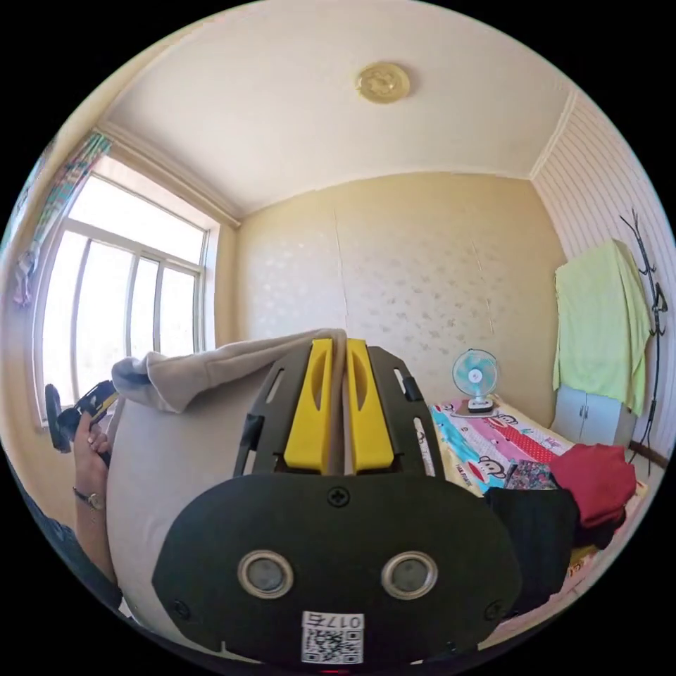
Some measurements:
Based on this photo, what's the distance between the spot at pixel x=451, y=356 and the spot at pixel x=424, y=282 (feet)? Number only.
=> 2.9
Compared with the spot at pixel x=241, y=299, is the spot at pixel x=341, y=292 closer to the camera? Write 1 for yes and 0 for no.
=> 1
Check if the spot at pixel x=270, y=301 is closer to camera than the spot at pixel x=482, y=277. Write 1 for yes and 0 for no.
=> 0
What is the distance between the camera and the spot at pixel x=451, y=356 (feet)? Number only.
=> 6.3
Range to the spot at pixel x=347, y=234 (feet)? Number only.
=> 7.5
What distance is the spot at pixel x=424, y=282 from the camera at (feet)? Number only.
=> 6.7
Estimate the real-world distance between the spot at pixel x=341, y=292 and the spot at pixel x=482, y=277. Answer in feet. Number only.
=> 5.5
